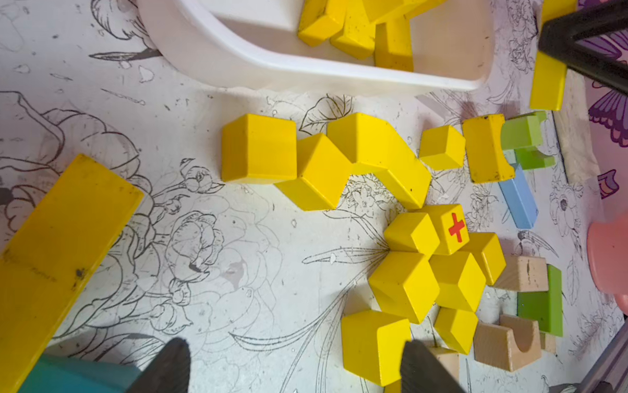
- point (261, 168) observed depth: 168 mm
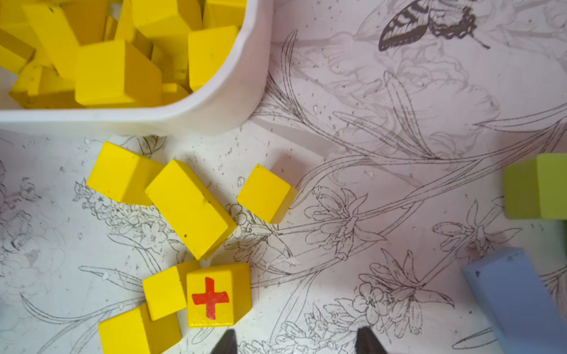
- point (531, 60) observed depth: 162 mm
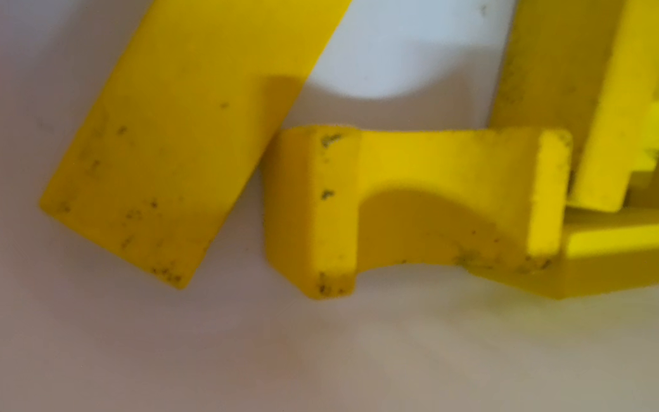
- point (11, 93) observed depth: 74 mm
